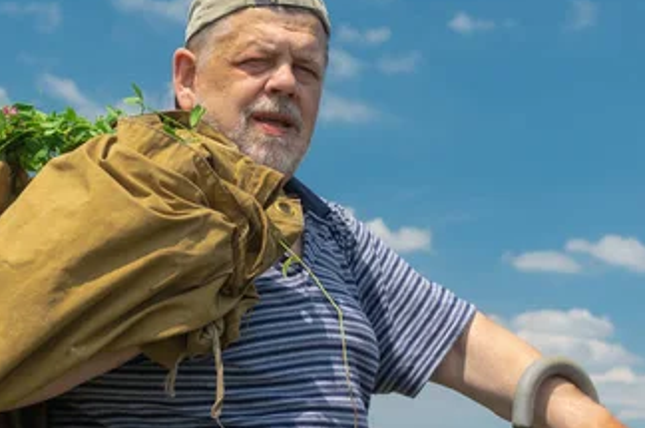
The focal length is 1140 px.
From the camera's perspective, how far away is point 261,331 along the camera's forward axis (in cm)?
228

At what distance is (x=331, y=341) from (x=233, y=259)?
1.54ft

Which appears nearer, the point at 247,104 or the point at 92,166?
the point at 92,166

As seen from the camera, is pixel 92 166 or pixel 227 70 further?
pixel 227 70

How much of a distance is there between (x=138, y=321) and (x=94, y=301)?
0.09 m

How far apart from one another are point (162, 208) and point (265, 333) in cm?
44

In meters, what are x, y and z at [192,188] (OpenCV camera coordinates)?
(-0.23, -0.05, 2.01)

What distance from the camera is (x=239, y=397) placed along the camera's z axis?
221 cm

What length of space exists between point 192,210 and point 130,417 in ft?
1.53

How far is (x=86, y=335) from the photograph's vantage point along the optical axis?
192 centimetres

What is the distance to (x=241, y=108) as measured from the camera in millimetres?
2531

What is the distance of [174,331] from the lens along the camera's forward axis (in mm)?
1946

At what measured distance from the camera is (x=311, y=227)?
2.75 metres

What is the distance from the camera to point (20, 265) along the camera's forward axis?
75.6 inches

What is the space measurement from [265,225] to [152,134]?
0.28 meters

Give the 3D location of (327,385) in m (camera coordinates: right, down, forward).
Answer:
(0.01, 0.35, 2.35)

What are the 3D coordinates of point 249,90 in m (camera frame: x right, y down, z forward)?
(-0.16, -0.27, 2.53)

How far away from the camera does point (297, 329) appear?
234 cm

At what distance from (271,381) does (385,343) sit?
0.65m

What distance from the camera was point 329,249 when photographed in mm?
2766

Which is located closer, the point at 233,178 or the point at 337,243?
the point at 233,178
